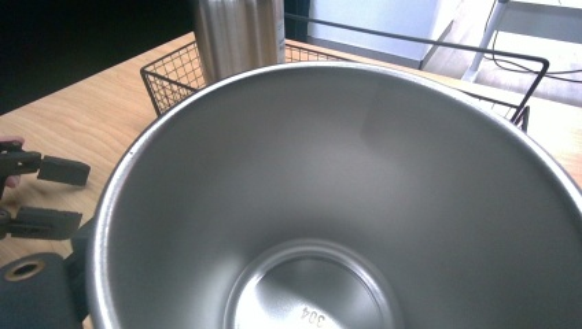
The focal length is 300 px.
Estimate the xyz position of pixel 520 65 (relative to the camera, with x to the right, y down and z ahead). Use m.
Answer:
(1.488, -0.641, 1.912)

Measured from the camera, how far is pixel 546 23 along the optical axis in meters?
1.538

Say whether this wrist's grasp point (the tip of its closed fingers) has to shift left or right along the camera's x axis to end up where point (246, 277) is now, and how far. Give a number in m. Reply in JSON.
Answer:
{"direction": "left", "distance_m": 0.029}

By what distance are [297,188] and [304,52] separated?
45.2 centimetres

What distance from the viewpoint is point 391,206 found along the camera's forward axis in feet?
0.418

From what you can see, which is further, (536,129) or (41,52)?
(41,52)

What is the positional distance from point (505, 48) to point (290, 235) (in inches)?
101.81

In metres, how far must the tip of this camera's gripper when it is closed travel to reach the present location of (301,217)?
0.042

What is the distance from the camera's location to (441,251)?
0.107 meters

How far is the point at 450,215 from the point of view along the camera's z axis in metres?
0.101

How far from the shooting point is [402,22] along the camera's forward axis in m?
1.768

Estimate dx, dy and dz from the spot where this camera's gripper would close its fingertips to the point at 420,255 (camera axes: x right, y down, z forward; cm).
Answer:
(4.3, 3.0, 0.6)

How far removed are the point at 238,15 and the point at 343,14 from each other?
6.203 feet

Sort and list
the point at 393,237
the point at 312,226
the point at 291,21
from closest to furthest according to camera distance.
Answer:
the point at 393,237, the point at 312,226, the point at 291,21

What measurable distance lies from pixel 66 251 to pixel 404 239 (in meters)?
0.284

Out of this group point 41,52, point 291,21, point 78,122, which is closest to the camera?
point 78,122

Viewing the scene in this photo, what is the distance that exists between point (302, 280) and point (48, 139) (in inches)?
16.09

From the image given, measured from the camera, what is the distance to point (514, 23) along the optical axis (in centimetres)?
159.8

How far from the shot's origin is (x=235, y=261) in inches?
5.17

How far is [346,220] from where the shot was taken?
0.146m

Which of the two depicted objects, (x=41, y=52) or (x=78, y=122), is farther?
(x=41, y=52)

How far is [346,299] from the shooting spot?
135 millimetres

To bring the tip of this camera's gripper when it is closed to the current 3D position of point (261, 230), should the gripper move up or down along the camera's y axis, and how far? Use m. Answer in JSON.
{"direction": "down", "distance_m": 0.025}

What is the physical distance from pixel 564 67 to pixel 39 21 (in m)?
2.610

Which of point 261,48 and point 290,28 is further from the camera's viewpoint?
point 290,28

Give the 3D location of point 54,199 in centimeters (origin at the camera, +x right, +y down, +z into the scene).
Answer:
(-24.6, 3.7, 30.8)

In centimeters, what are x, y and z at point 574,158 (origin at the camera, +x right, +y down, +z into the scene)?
(31.4, -0.6, 32.8)
